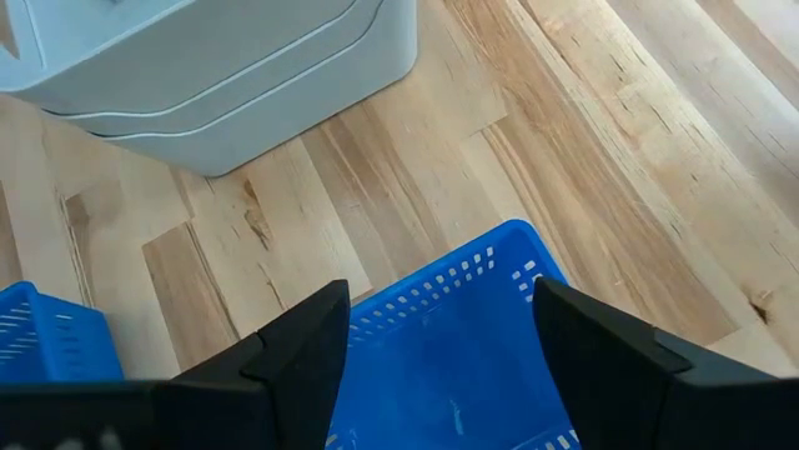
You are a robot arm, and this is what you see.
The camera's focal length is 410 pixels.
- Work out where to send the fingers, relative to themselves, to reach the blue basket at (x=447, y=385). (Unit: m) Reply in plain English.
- 0.012 m right, 0.111 m down and 0.088 m forward from the fingertips.
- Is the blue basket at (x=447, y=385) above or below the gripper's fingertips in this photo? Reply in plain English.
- The blue basket at (x=447, y=385) appears below the gripper's fingertips in the photo.
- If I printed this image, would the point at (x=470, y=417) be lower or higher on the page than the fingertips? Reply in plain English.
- The point at (x=470, y=417) is lower in the image.
